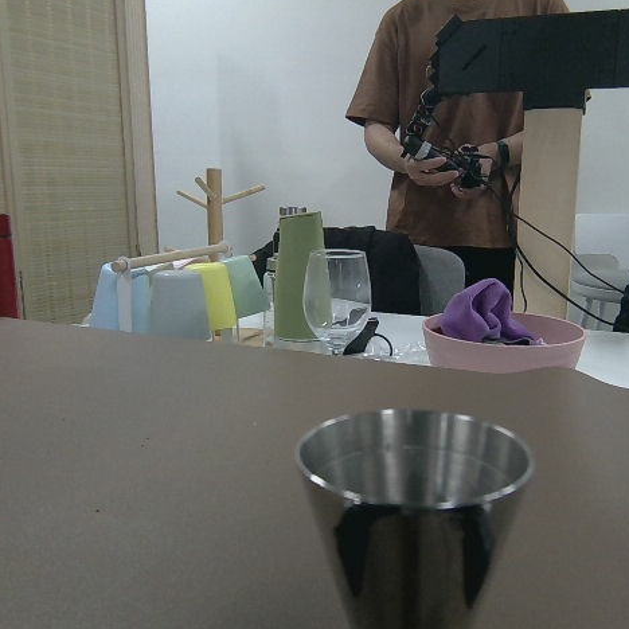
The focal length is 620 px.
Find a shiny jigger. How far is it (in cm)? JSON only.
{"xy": [415, 489], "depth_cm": 15.0}
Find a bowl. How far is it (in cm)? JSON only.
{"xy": [562, 346], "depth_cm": 70.0}
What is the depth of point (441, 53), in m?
1.119
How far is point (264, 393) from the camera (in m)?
0.505
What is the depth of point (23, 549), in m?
0.291
